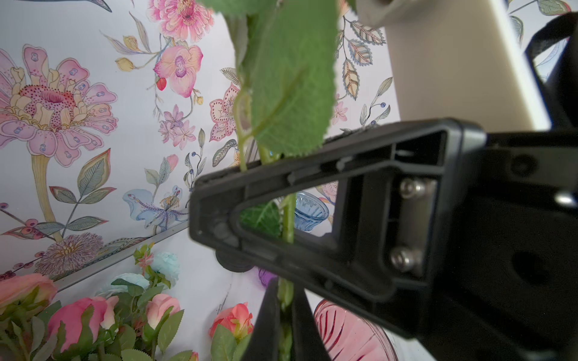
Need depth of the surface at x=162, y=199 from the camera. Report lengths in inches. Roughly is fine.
19 in
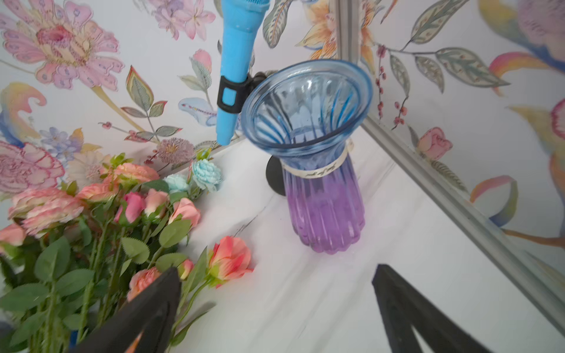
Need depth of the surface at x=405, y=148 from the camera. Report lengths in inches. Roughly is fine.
16 in
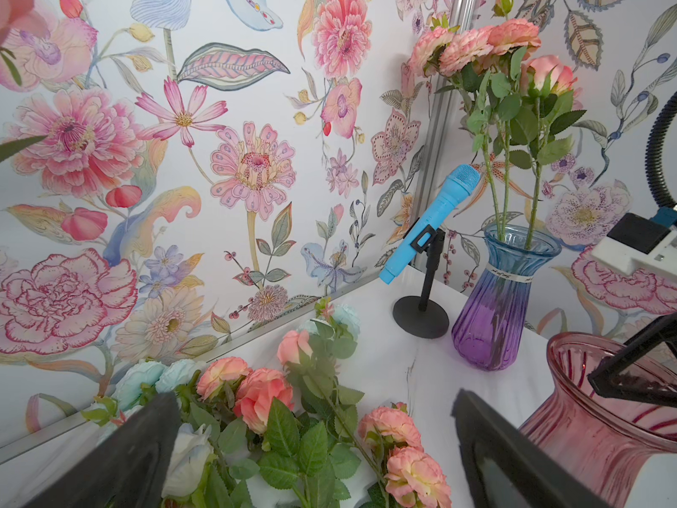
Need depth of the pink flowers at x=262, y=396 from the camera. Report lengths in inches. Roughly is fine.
13 in
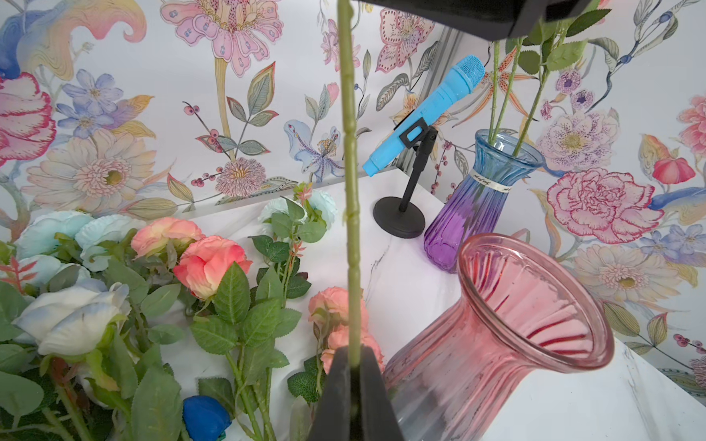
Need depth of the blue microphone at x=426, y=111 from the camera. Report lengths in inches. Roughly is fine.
16 in
